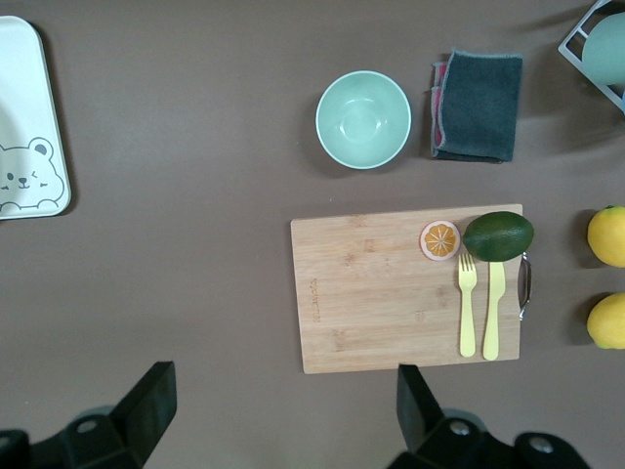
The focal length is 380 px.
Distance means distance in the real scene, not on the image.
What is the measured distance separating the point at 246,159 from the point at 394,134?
0.678ft

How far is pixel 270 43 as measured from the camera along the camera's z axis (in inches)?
20.09

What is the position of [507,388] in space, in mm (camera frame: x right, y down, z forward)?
(302, 239, 588)

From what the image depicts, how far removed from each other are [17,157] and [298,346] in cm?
49.5

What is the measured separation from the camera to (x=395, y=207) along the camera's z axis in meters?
0.544

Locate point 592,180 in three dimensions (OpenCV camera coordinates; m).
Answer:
(0.395, -0.080, 0.533)

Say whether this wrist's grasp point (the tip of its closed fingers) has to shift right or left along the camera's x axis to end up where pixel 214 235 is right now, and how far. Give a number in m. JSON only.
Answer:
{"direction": "left", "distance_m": 0.137}

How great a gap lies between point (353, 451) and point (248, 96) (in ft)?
1.885

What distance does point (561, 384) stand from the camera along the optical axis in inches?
23.06

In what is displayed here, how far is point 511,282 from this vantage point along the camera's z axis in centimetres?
54.9

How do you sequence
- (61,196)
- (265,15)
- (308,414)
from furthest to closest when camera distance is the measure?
(308,414), (61,196), (265,15)

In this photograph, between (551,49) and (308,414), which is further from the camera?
(308,414)

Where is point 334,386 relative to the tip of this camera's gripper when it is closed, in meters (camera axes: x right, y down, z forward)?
(0.042, 0.177, 0.430)

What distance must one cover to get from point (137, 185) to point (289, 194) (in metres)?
0.222

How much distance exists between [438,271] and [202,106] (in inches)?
16.05

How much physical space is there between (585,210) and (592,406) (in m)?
0.314

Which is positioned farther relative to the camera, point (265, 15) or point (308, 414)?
point (308, 414)

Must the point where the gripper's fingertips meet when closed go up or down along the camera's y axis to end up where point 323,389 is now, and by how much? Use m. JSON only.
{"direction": "down", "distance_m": 0.182}

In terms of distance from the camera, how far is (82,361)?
23.39 inches

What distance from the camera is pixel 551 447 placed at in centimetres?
9.3

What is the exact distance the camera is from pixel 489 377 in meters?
0.586

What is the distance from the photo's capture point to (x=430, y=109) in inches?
20.50

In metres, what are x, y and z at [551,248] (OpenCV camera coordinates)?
(0.347, 0.018, 0.550)

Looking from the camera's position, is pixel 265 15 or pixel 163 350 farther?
pixel 163 350

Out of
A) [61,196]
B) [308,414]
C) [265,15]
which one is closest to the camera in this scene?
[265,15]

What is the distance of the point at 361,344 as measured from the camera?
56.7 centimetres

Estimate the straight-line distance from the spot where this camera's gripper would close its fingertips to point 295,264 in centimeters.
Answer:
38.4
